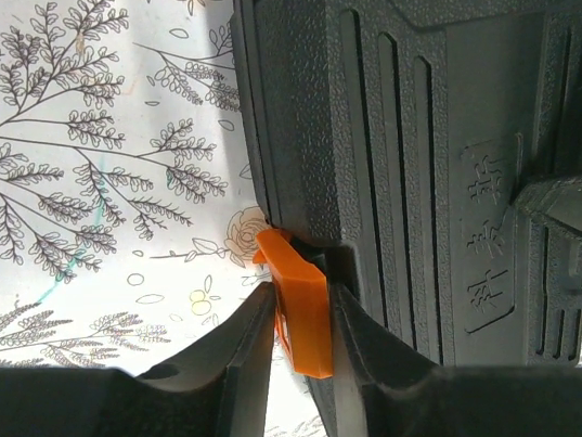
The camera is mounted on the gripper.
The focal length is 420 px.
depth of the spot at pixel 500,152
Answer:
About 14.9 centimetres
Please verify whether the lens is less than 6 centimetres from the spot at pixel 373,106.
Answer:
No
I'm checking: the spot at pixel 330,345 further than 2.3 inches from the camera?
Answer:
Yes
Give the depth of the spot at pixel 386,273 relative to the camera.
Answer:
About 14.2 centimetres
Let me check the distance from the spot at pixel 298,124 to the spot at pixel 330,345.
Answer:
About 6.8 centimetres
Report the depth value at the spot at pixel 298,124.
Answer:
About 12.2 centimetres
